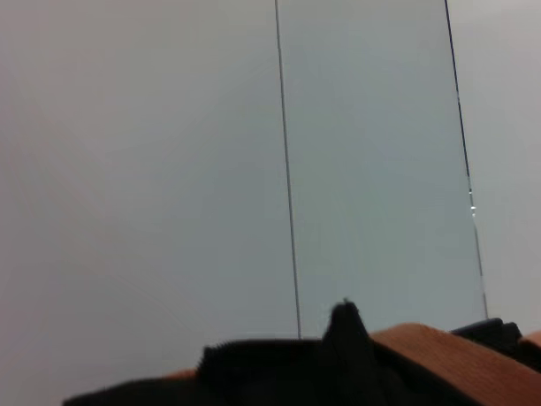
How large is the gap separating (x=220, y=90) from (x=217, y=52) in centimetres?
4.3

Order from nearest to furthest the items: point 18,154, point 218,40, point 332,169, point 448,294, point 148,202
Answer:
point 18,154 → point 148,202 → point 218,40 → point 332,169 → point 448,294

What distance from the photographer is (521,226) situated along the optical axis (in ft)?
2.725

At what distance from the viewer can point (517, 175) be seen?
841mm

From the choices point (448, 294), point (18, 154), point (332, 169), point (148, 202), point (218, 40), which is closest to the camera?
point (18, 154)

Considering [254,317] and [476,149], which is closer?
[254,317]

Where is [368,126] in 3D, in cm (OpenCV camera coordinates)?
(13.5, -10.6, 74.9)

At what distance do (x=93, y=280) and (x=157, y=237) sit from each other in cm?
7.2

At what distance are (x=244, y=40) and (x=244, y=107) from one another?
3.22 inches

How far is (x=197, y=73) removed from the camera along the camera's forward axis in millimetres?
564

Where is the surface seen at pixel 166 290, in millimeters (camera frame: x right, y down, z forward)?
(-97, 82, 501)

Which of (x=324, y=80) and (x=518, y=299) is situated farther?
(x=518, y=299)

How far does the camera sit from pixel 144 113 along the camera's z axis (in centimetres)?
51.3

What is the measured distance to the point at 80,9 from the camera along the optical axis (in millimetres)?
488

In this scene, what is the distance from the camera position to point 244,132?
1.950 feet

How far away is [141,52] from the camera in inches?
20.56

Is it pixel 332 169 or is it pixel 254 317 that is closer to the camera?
pixel 254 317

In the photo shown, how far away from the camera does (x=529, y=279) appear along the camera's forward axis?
0.814m

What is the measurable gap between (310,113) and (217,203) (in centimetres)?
19.5

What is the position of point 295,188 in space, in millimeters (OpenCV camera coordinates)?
(30, -17, 635)

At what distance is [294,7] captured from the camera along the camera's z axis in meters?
0.692

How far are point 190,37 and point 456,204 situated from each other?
507 mm

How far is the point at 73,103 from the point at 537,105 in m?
0.685
